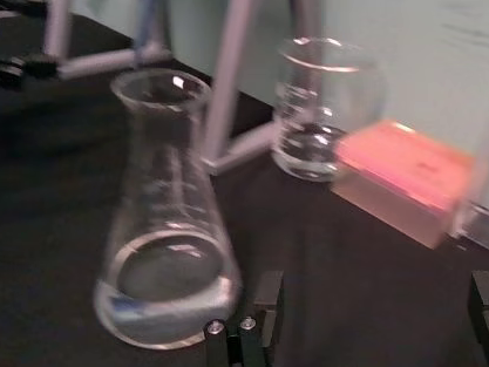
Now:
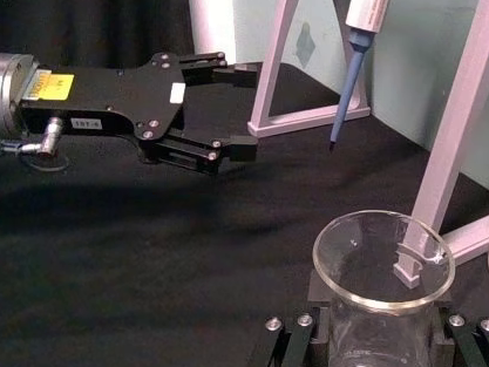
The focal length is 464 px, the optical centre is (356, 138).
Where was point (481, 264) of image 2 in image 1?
[268, 158]
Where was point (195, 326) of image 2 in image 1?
[15, 224]
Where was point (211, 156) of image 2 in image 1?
[13, 71]
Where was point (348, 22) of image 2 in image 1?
out of view
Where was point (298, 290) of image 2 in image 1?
[113, 189]
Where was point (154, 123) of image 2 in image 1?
out of view
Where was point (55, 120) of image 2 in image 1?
out of view
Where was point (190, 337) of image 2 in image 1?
[12, 231]
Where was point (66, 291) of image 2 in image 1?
out of view
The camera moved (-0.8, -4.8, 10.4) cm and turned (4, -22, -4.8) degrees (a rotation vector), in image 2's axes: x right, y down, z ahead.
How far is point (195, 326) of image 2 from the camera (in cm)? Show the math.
Match in image 1: (15, 224)
Lens distortion: small
With the camera's turn undone = (15, 224) rotated by (-4, 22, 4.8) degrees = (229, 223)
Parallax in y = 223 - 326 = -103 px
Pixels from centre = 223 - 138 = 85 px
Depth = (focal length × move down - pixels from centre × move ahead) / parallax = (464 × (-4.8) - 85 × 10.4) / (-103) = (-2227.2 - 884) / (-103) = -3111.2 / (-103) = 30.2 cm
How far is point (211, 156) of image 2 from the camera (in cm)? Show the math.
Match in image 1: (13, 71)
Lens distortion: small
With the camera's turn undone = (13, 71) rotated by (-4, 22, 4.8) degrees = (242, 96)
Parallax in y = 96 - 156 = -60 px
Pixels from centre = 96 - 138 = -42 px
Depth = (focal length × move down - pixels from centre × move ahead) / parallax = (464 × (-4.8) - (-42) × 10.4) / (-60) = (-2227.2 - (-436.8)) / (-60) = -1790.4 / (-60) = 29.8 cm
